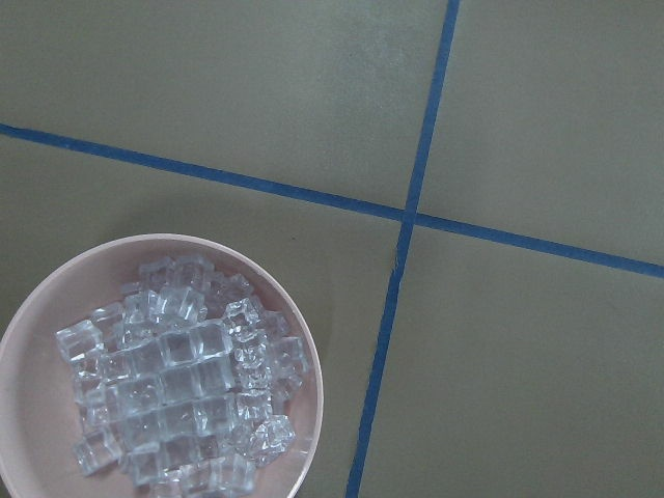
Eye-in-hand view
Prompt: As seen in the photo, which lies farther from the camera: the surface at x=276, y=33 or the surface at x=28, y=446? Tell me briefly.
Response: It would be the surface at x=276, y=33.

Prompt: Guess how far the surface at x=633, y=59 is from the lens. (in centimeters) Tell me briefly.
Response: About 41.5 centimetres from the camera.

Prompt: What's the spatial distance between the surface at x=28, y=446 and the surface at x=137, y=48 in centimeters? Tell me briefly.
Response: Looks like 31.6 centimetres.

